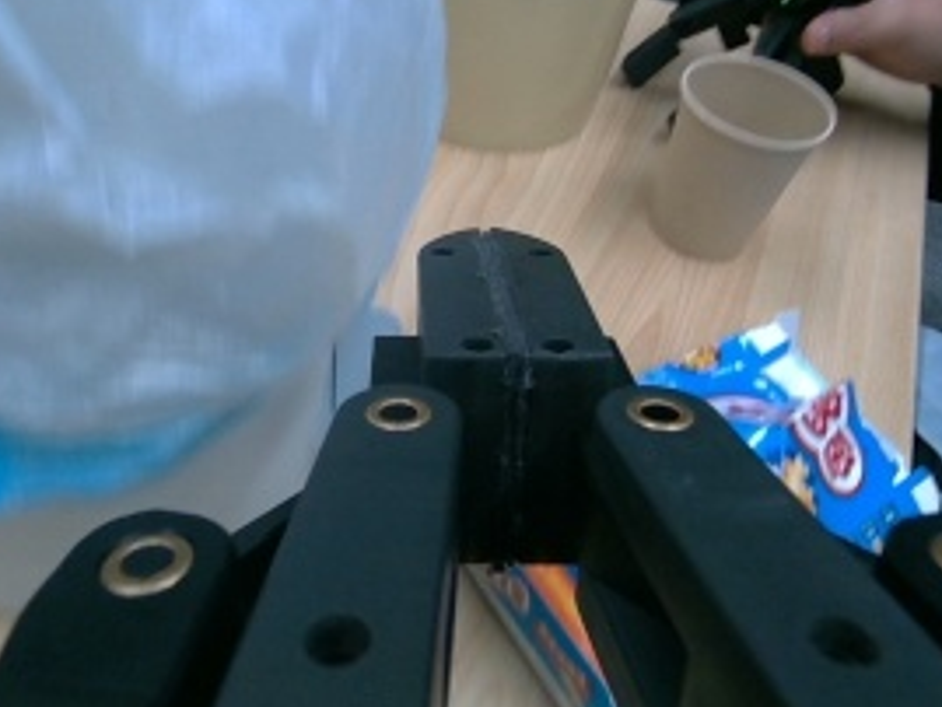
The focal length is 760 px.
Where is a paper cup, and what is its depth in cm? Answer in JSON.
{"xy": [758, 113], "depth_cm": 39.1}
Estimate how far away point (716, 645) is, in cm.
5.4
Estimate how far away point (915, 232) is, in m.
0.43
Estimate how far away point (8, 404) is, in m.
0.12
